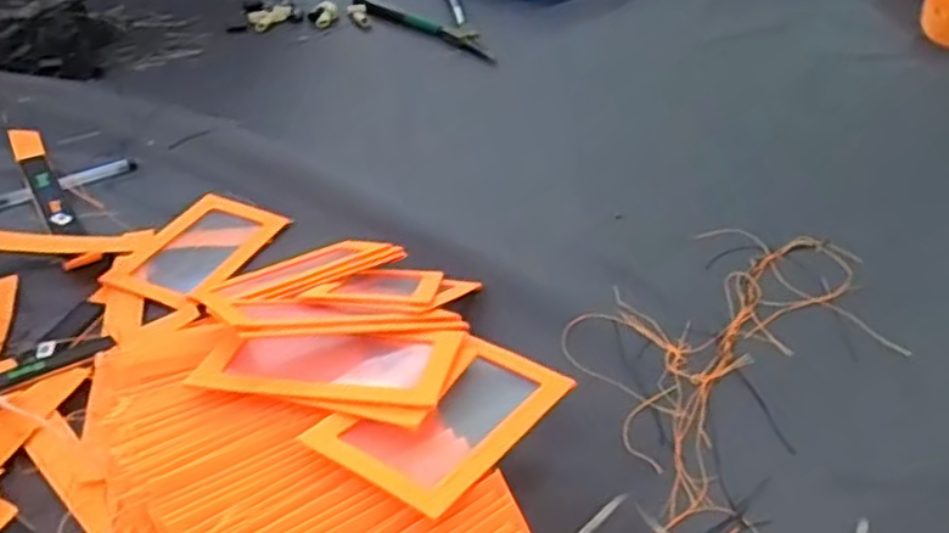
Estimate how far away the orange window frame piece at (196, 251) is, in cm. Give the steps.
Edge pixels: (101, 282), (291, 222)
Physical size ≈ 12.6 cm
Size in pixels = √((291 - 101)² + (282 - 222)²) = 199 px
Focal length ≈ 820 px
Distance from the camera = focal length · physical size / size in pixels = 820 · 12.6 / 199 = 51.9 cm
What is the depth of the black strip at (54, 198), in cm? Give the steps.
Edge pixels: (14, 127), (86, 266)
Physical size ≈ 10.7 cm
Size in pixels = √((86 - 14)² + (266 - 127)²) = 157 px
Distance from the camera = focal length · physical size / size in pixels = 820 · 10.7 / 157 = 55.9 cm
